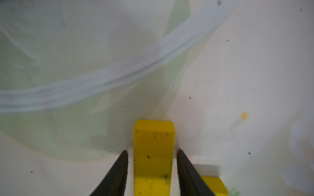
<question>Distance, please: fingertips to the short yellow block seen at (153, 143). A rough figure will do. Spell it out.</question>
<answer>twenty-four millimetres</answer>
